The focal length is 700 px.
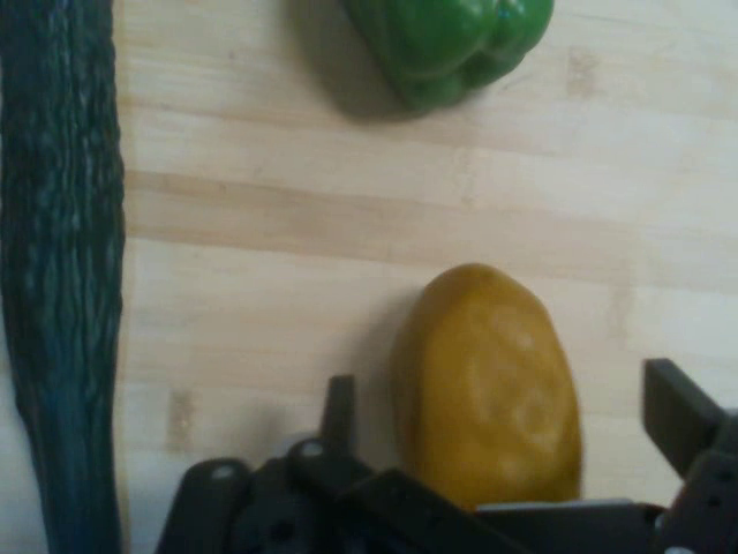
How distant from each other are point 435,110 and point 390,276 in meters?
0.056

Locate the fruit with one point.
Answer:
(490, 382)

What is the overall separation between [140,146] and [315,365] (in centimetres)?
8.4

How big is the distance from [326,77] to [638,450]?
6.05 inches

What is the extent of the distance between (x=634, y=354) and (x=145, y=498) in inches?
6.11

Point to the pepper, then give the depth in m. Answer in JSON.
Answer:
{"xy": [450, 42], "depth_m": 0.184}

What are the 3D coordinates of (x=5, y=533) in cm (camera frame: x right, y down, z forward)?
(-10.2, 7.2, 19.6)

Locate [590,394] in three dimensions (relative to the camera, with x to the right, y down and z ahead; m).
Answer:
(0.070, 0.037, 0.222)

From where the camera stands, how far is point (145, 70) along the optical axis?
0.700 feet

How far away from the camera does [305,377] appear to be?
0.209 metres

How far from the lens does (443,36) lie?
0.601ft

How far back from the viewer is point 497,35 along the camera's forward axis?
19.2 centimetres

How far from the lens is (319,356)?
0.691ft

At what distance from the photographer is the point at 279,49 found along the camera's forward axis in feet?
0.722

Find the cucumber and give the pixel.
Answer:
(63, 290)

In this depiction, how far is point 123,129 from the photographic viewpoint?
21.0 cm

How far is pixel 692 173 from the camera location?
234 mm
